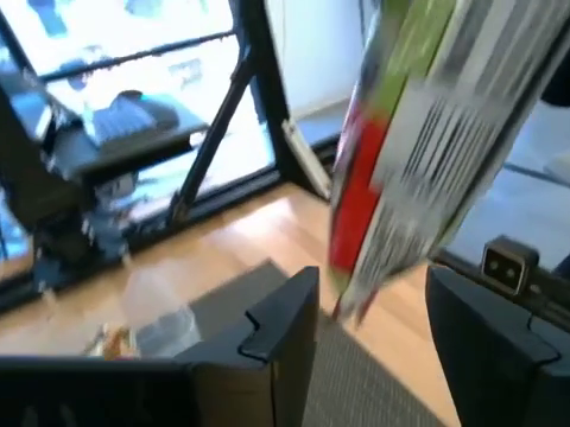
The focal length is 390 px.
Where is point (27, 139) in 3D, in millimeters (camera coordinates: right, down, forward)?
(-291, -85, 470)

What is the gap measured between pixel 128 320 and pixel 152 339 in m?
0.06

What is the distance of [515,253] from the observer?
35.4 centimetres

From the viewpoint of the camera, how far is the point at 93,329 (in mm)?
495

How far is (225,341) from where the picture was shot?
67mm

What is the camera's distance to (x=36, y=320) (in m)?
0.54

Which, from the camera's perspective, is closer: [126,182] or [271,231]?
[271,231]

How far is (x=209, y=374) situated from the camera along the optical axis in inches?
1.64

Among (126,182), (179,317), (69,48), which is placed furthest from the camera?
(69,48)

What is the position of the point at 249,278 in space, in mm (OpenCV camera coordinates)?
(-44, 84, 508)

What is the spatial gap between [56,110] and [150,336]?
836 millimetres

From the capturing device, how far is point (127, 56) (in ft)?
9.29

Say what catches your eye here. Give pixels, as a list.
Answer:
- green-red bar [419,178]

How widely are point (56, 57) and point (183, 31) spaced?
86.4cm

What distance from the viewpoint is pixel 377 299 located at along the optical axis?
424 millimetres

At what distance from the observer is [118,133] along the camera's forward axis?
908 millimetres

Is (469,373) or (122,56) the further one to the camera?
(122,56)
